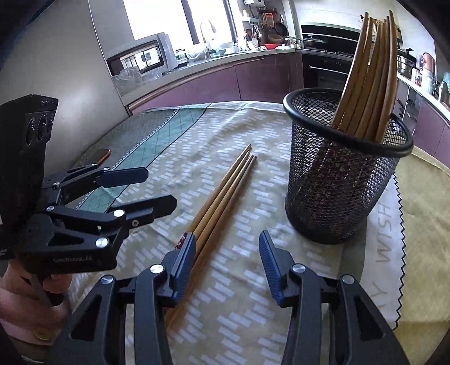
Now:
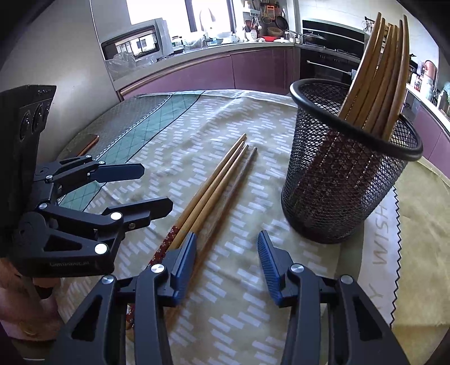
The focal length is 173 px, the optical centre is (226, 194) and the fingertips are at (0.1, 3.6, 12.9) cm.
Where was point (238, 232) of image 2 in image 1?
[244, 236]
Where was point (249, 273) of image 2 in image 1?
[254, 273]
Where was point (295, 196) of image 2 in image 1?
[297, 201]
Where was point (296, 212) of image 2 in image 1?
[299, 215]
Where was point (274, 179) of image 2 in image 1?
[278, 186]
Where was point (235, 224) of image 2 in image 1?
[241, 229]
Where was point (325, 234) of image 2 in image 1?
[328, 235]
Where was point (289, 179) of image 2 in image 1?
[290, 185]
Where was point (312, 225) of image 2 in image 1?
[314, 227]
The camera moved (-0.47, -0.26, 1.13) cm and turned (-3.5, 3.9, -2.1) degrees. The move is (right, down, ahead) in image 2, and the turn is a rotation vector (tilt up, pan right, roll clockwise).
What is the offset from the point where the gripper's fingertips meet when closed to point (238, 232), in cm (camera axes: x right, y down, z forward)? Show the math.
In image 1: (244, 236)
Lens distortion: small
Without the rotation = (244, 236) rotated by (3.5, -3.9, 2.1) degrees = (231, 225)
Shift in x = 231 − 238 = -7 px, too small to triangulate
Estimated depth ≈ 13.6 cm
Right of the camera = (x − centre x) × depth / focal length = (238 − 226) × 13.6 / 173 = 0.9 cm
Down from the camera = (y − centre y) × depth / focal length = (232 − 194) × 13.6 / 173 = 3.0 cm
Offset = (right, down, depth) − fingertips = (0.9, 3.0, 13.6) − (0.1, 3.6, 12.9) = (0.8, -0.6, 0.7) cm
Would the fingertips close on that exact spot? maybe
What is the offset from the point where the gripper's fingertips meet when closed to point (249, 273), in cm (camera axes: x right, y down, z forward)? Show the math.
In image 1: (254, 273)
Lens distortion: too large to triangulate
Estimated depth ≈ 11.4 cm
Right of the camera ≈ 1.6 cm
Down from the camera ≈ 5.6 cm
Offset = (right, down, depth) − fingertips = (1.6, 5.6, 11.4) − (0.1, 3.6, 12.9) = (1.5, 2.0, -1.5) cm
Would the fingertips close on that exact spot? maybe
